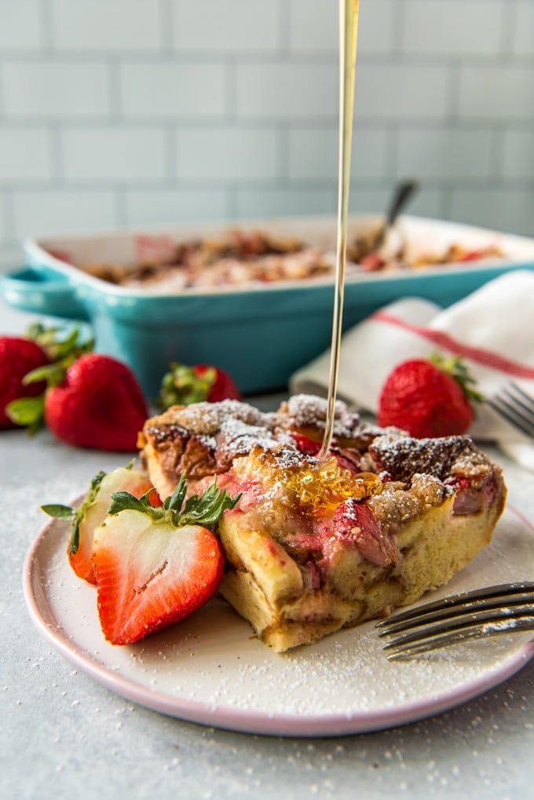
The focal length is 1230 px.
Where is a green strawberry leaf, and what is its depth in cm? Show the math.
Position in the image: (177, 505)
Opposite edges: (110, 505), (236, 504)
Span in pixels = √((236 − 110)² + (505 − 504)²) = 126 px
Actual span ≈ 3.2 cm
Distance = focal length × actual span ÷ span in pixels = 1230 × 3.2 ÷ 126 = 31.2 cm
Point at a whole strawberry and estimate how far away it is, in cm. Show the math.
Position in the image: (96, 405)
Opposite edges: (49, 388), (143, 422)
Span in pixels = √((143 − 49)² + (422 − 388)²) = 100 px
Actual span ≈ 3.7 cm
Distance = focal length × actual span ÷ span in pixels = 1230 × 3.7 ÷ 100 = 45.5 cm
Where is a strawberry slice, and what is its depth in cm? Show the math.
Position in the image: (156, 560)
Opposite edges: (107, 637), (212, 484)
Span in pixels = √((212 − 107)² + (637 − 484)²) = 186 px
Actual span ≈ 4.6 cm
Distance = focal length × actual span ÷ span in pixels = 1230 × 4.6 ÷ 186 = 30.4 cm
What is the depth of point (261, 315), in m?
0.500
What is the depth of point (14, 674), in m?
0.311
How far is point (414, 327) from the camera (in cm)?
50.2
